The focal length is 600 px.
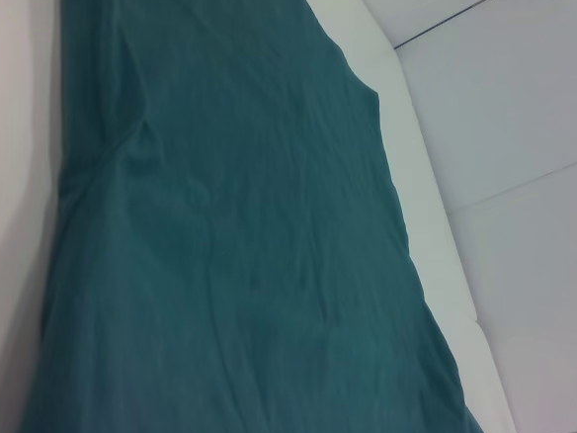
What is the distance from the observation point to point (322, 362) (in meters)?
0.392

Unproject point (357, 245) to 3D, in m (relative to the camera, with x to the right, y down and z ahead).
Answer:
(0.062, 0.026, 0.540)

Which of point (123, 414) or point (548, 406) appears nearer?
point (123, 414)

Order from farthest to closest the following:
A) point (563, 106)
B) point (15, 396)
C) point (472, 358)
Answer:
1. point (563, 106)
2. point (472, 358)
3. point (15, 396)

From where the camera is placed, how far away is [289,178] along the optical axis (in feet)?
1.528

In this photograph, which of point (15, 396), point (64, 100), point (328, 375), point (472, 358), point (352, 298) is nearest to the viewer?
point (15, 396)

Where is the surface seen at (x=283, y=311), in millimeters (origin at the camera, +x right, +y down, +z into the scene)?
(-3, 59, 371)

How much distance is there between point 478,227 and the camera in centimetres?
96.6

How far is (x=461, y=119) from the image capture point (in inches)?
41.39

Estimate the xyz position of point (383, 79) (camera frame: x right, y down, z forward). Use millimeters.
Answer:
(151, -217, 962)

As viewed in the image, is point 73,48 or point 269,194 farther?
point 269,194

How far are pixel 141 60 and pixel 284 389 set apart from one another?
0.665 feet

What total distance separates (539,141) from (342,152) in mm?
485

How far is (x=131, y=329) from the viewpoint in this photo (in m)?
0.243

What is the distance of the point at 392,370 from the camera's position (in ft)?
1.619

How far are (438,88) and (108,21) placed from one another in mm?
891

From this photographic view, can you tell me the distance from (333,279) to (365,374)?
0.074 meters

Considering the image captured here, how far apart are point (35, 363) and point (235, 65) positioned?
1.000 ft

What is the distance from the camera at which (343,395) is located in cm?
39.9

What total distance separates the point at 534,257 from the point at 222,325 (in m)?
0.713

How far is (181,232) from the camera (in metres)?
0.306

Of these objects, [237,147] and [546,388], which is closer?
[237,147]

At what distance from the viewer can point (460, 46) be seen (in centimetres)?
109.9
